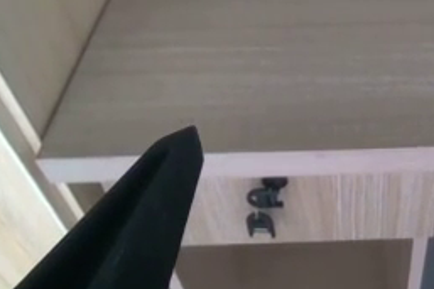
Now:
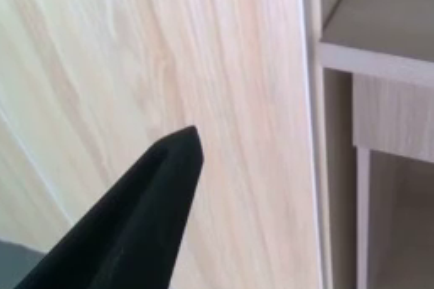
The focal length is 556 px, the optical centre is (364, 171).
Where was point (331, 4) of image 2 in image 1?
[51, 102]
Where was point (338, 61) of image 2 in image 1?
[74, 174]
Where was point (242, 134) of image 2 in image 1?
[0, 265]
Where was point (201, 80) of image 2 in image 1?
out of view
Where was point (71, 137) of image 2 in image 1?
out of view
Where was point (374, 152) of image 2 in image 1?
hidden
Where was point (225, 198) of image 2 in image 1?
out of view
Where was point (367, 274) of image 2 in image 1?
out of view
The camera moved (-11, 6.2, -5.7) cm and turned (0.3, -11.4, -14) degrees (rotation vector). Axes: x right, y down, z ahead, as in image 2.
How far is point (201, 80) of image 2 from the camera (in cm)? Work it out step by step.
In image 1: out of view, so can't triangulate
Depth ~ 60.3 cm
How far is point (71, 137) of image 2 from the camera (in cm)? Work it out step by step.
In image 1: out of view, so can't triangulate
Depth ~ 78.4 cm
